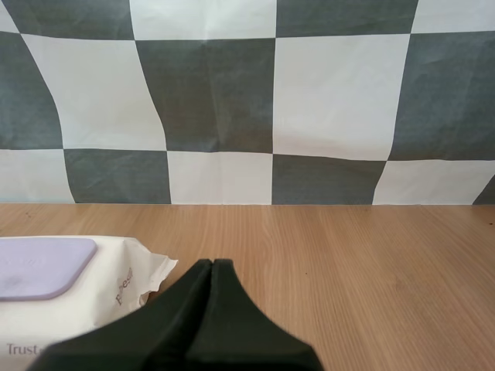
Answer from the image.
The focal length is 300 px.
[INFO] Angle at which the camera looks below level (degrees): 28
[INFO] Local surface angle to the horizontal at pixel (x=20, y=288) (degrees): 21
